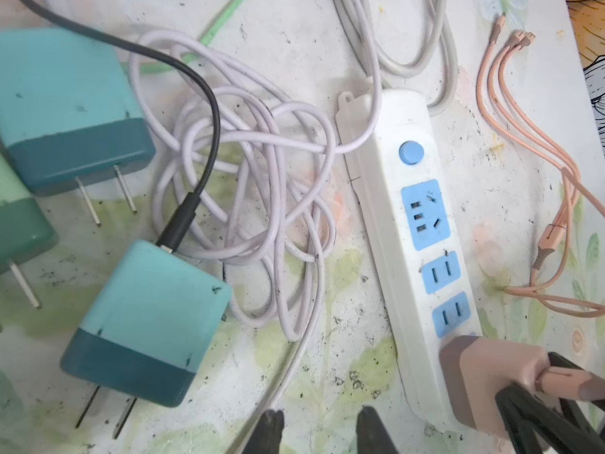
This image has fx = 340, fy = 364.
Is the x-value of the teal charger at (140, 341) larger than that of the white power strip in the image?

no

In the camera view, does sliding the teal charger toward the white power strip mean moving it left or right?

right

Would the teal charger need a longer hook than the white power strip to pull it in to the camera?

no

